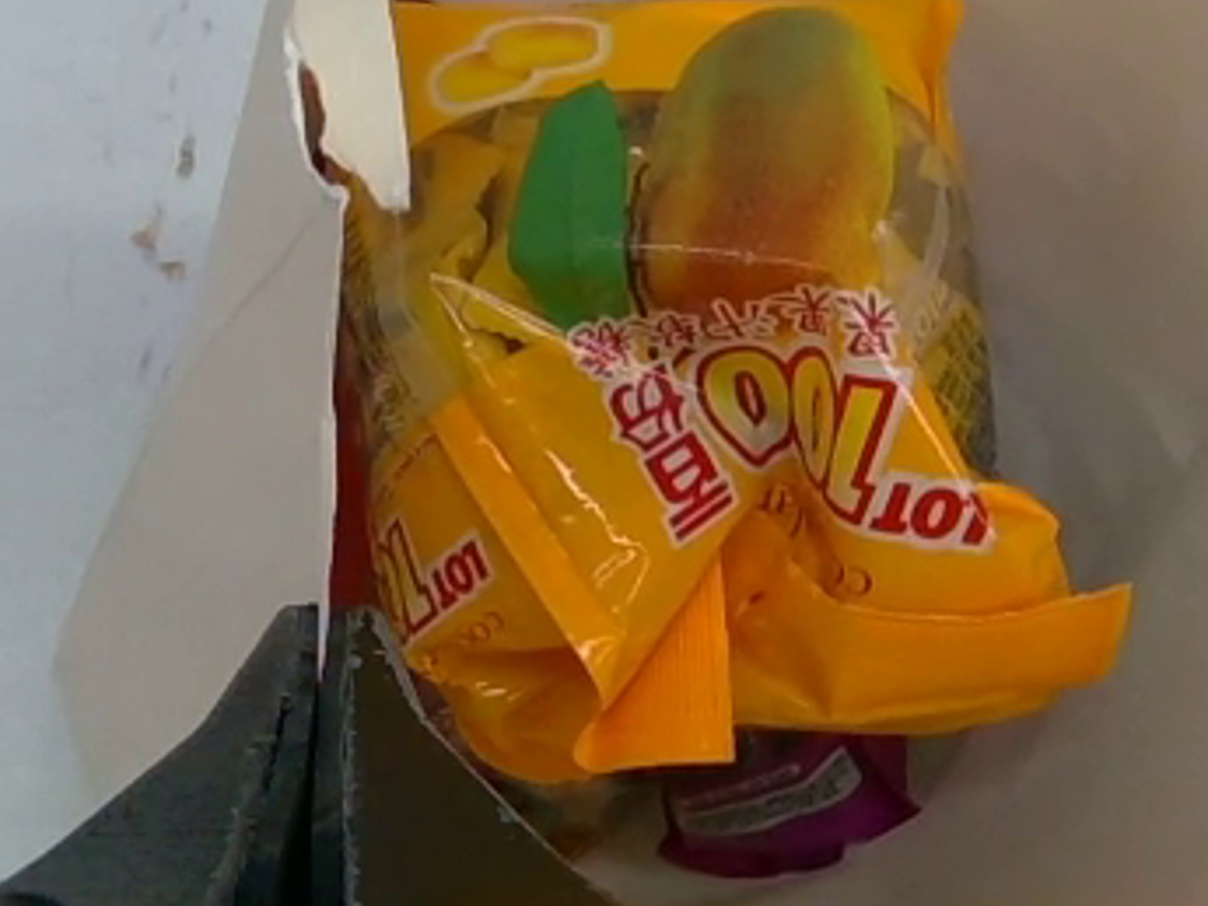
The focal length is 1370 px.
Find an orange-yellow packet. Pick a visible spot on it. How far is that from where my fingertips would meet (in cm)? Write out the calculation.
Where the fingertips would meet: pixel (335, 625), depth ~ 14.8 cm
Orange-yellow packet: pixel (663, 351), depth ~ 22.4 cm
Forward = object depth - fingertip depth = 22.4 - 14.8 = 7.6 cm
Right of the fingertips ~ 4.9 cm
Down from the fingertips ~ -3.2 cm
Total distance = sqrt(forward**2 + right**2 + down**2) = sqrt(7.6**2 + 4.9**2 + (-3.2)**2) = 9.6 cm
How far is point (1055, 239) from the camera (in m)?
0.31
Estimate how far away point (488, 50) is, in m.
0.25
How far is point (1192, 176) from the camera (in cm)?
27.9
